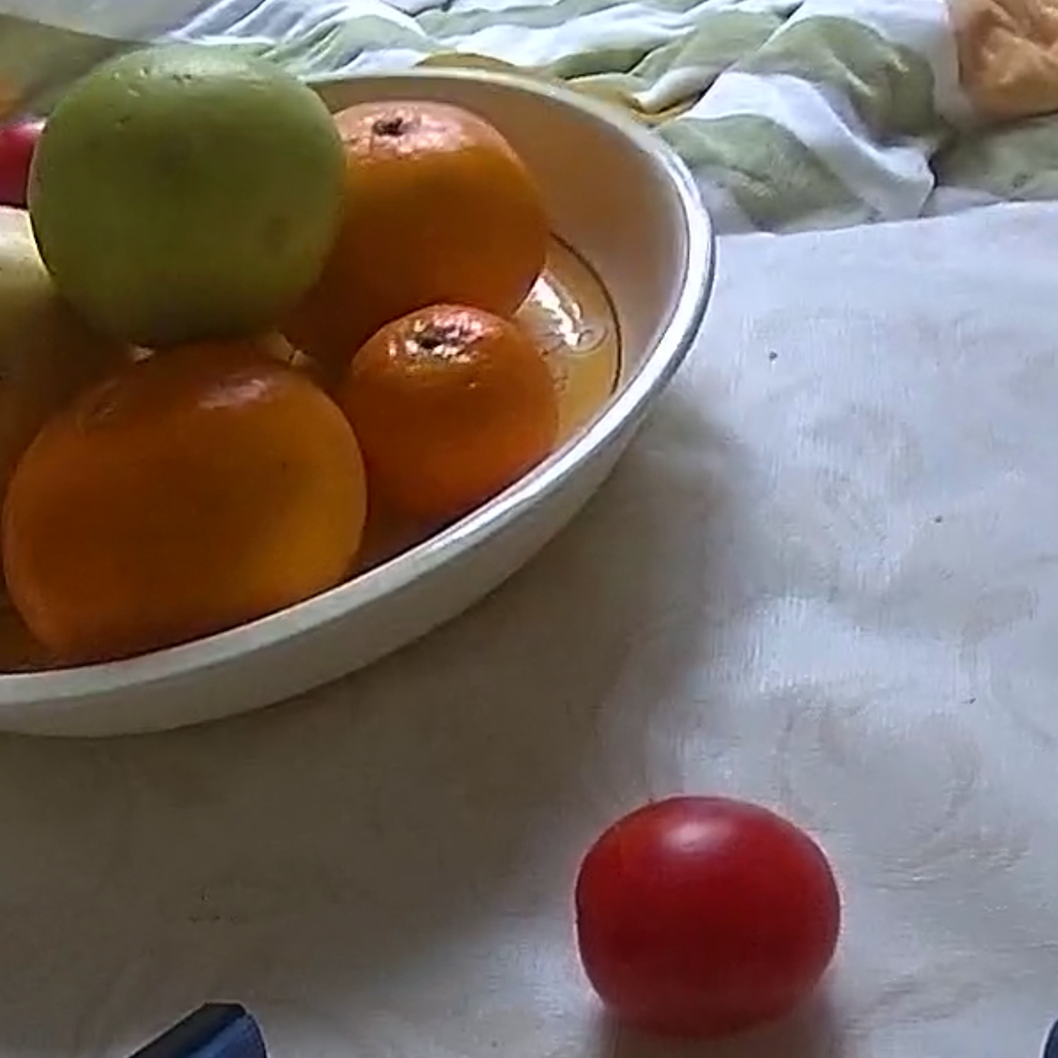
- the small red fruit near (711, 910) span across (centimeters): 3.2
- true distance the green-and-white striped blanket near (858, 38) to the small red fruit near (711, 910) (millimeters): 606
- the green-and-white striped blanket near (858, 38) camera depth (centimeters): 61.8
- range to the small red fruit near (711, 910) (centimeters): 15.3
